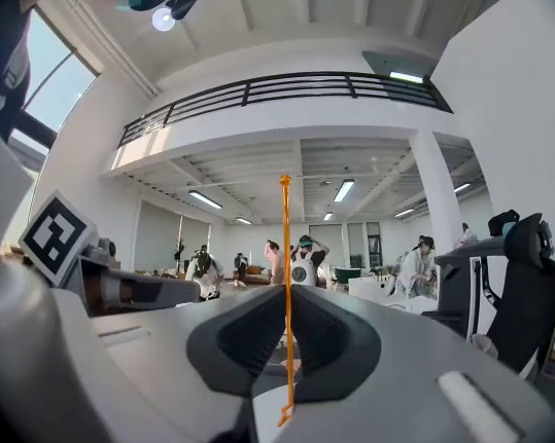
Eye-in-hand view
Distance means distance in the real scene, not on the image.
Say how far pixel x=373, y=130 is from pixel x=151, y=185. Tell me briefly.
I'd say 15.6 ft.
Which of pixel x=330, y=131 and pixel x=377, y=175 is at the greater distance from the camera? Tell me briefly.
That would be pixel x=377, y=175.
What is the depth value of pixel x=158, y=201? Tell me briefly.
Roughly 12.6 ft.
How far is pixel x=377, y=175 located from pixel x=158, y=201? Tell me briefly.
Around 18.1 ft, point to point.
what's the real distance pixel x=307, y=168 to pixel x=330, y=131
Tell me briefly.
Roughly 4.2 ft.
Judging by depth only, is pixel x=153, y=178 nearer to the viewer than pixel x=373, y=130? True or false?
false
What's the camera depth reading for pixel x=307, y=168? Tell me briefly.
Roughly 8.9 ft.
